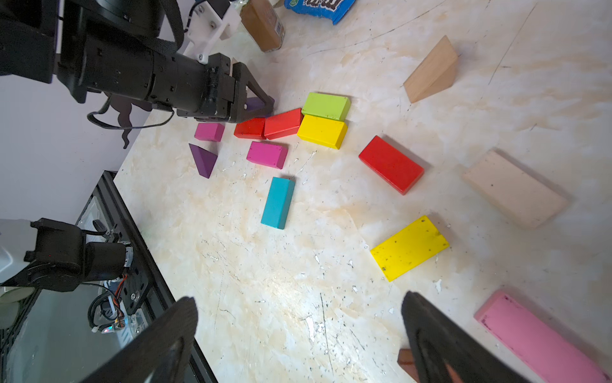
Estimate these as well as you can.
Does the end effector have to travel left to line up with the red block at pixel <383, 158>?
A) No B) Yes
A
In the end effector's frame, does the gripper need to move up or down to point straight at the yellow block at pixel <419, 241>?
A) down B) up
A
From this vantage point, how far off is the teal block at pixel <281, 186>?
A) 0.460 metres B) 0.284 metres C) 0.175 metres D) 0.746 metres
B
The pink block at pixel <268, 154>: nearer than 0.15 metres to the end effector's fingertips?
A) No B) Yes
A
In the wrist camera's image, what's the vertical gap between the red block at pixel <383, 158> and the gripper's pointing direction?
0.008 metres up
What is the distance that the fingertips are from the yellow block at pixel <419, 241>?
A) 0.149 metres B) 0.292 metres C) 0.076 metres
A
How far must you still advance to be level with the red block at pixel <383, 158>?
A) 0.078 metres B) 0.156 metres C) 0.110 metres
B
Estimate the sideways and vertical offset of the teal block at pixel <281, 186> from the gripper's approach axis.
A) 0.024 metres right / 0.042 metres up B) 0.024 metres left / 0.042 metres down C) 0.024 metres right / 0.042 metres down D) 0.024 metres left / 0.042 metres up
B
